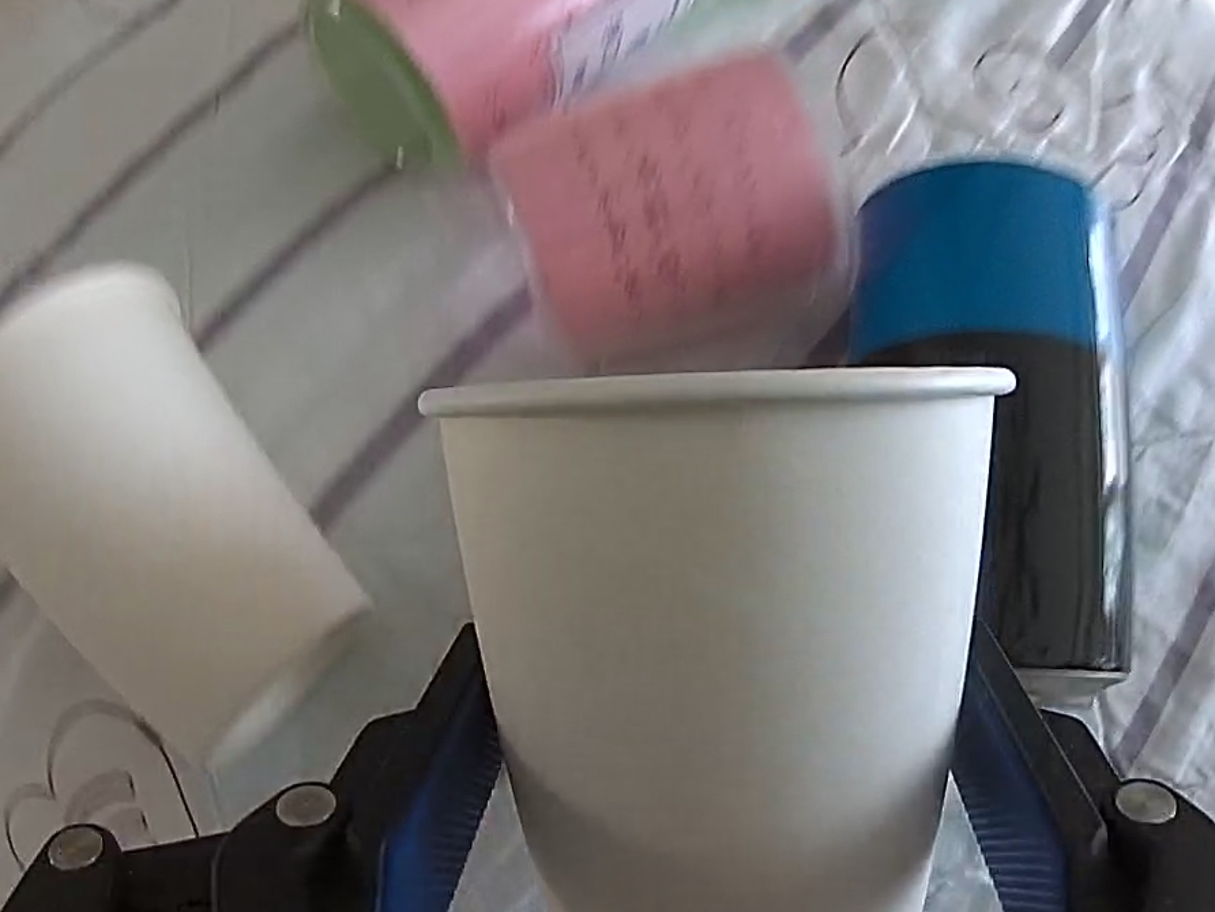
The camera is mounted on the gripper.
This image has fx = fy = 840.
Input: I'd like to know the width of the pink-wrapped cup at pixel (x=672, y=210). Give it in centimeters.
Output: ~6.7 cm.
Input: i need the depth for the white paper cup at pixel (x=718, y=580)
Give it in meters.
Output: ~0.075 m.
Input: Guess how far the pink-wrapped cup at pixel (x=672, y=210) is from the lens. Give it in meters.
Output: ~0.164 m.
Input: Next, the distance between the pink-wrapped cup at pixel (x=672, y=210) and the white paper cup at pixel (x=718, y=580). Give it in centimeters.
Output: ~10.6 cm.
